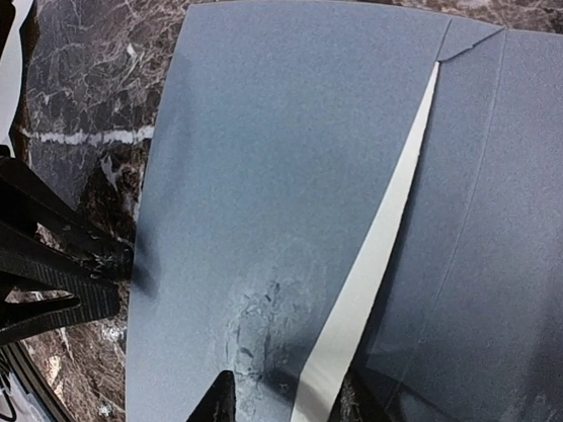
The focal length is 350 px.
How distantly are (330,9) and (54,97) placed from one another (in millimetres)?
176

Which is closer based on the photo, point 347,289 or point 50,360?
point 347,289

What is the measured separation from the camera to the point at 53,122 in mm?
175

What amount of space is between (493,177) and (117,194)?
0.141m

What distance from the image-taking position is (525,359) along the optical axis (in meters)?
0.067

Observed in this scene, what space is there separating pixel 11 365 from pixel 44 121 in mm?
284

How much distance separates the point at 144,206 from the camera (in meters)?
0.131

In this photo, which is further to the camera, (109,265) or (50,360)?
(50,360)

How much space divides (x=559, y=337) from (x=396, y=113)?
0.071 metres

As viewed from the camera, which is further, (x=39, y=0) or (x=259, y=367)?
(x=39, y=0)

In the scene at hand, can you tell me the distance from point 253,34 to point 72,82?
0.409 feet

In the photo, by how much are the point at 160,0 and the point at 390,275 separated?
14.0 cm

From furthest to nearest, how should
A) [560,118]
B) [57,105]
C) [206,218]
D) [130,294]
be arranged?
[57,105] > [130,294] > [206,218] > [560,118]

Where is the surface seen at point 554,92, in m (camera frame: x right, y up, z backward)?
(0.065, 0.028, -0.062)

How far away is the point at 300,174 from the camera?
9.6cm

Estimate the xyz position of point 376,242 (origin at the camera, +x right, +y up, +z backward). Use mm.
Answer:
(24, -8, -85)

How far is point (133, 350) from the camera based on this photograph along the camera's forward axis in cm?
14.3

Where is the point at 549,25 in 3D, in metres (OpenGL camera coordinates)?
(0.069, 0.048, -0.062)

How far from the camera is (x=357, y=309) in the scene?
3.47 inches

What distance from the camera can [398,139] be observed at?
0.082m

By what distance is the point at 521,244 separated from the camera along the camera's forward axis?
6.8 centimetres

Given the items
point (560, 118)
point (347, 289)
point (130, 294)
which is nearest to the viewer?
point (560, 118)

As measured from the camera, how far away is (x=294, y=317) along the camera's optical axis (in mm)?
98
